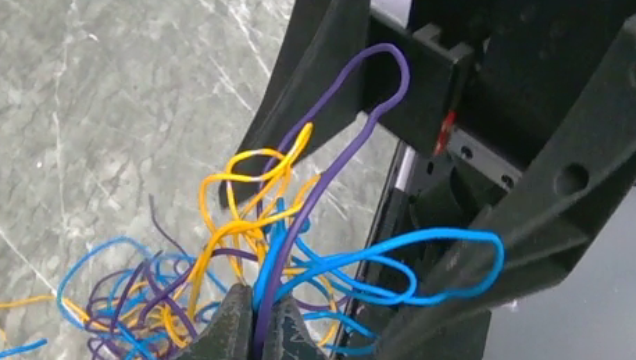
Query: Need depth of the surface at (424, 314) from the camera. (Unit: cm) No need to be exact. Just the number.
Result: 19
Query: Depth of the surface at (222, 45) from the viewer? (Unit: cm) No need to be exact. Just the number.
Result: 55
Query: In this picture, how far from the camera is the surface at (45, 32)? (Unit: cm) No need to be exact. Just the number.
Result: 47
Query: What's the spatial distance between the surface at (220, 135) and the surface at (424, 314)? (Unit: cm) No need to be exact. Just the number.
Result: 34
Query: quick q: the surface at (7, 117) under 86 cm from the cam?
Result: yes
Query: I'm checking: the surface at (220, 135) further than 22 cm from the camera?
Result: yes
